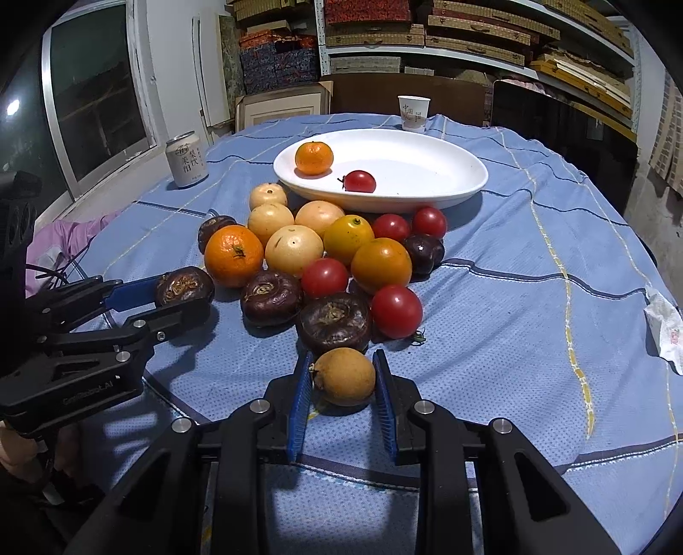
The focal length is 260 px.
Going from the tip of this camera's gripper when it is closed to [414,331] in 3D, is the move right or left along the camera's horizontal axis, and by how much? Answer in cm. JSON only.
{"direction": "right", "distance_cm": 3.9}

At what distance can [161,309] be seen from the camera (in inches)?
4.57

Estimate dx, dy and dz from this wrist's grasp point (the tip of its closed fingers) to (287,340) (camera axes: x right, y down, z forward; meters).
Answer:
(-0.034, -0.007, 0.025)

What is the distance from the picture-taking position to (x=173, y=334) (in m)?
0.119

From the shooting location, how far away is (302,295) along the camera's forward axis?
16.1cm

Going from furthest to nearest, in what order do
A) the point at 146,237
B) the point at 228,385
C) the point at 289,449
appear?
the point at 146,237 > the point at 228,385 > the point at 289,449

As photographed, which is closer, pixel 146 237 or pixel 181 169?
pixel 146 237

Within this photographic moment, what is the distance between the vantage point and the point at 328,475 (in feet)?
0.316

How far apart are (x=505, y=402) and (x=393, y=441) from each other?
3.35 inches

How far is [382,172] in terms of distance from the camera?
0.307 meters

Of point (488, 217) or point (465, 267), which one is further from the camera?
point (488, 217)

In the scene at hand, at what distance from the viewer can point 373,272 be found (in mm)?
159

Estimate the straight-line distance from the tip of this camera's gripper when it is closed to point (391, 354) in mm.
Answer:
30

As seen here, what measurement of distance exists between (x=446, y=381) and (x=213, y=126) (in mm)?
1782

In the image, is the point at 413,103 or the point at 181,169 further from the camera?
the point at 413,103

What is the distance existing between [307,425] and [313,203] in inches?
6.74

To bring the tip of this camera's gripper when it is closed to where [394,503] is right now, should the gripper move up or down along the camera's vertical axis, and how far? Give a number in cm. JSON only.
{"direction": "down", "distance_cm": 5.3}

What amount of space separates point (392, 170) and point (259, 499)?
0.346 metres

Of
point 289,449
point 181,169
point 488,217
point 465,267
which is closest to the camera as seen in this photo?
point 289,449

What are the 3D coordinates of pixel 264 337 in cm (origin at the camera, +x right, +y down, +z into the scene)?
(-4.9, 2.9, 15.8)

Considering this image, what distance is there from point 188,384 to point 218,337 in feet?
0.128

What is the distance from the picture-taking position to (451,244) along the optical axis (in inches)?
8.26

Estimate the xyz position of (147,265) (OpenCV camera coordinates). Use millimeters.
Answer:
(-204, -27, 219)

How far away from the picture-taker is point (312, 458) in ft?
0.329

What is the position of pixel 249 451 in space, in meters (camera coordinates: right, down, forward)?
(-0.024, 0.042, 0.056)

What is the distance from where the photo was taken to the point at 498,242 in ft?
0.690

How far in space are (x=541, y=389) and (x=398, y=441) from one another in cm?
11.0
